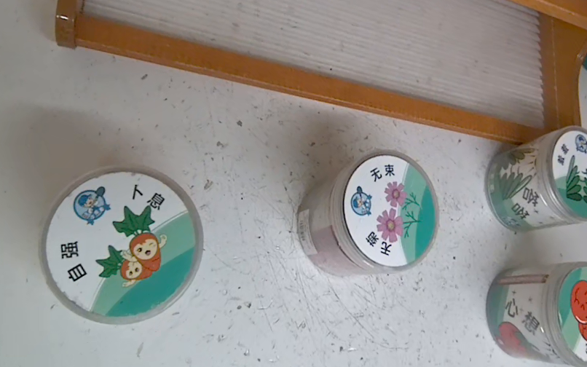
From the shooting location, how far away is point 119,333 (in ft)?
1.159

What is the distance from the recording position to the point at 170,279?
286mm

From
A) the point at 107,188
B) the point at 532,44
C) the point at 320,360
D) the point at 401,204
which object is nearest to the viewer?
the point at 107,188

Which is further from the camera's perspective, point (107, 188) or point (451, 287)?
point (451, 287)

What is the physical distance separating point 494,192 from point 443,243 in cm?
7.6

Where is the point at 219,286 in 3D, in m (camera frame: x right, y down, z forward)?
(-0.053, 0.073, 0.380)

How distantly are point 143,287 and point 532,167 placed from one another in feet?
1.110

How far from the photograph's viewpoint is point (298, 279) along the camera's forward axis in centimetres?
40.0

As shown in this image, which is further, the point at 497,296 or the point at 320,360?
the point at 497,296

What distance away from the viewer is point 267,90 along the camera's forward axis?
419 millimetres

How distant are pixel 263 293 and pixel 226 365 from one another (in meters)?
0.055

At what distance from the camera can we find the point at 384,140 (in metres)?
0.452

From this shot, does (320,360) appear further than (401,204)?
Yes

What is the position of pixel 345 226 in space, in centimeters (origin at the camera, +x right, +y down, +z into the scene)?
(3.7, 2.7, 32.9)

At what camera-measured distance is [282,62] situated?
1.416 feet

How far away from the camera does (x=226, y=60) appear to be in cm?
40.4

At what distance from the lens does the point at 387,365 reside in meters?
0.411

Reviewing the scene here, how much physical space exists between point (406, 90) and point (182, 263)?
0.926ft

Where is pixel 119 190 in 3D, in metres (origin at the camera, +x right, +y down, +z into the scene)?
(-0.095, 0.004, 0.288)

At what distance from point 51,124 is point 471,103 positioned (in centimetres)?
38.0

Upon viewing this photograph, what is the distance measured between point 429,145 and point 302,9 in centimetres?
17.1

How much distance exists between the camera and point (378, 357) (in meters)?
0.409

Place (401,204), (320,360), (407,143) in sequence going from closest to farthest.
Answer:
(401,204) < (320,360) < (407,143)
